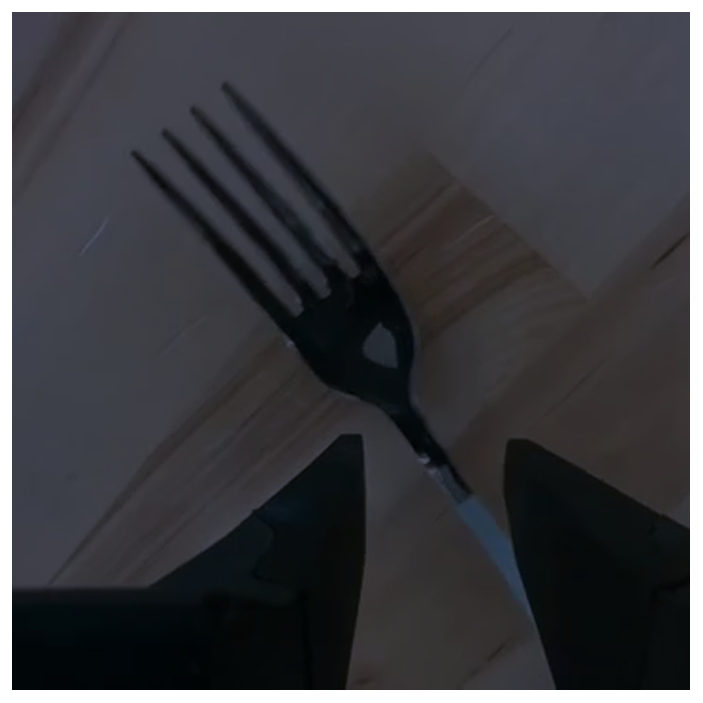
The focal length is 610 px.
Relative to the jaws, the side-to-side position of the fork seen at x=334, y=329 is 19 millimetres left.
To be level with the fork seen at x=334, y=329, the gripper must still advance 13 millimetres.
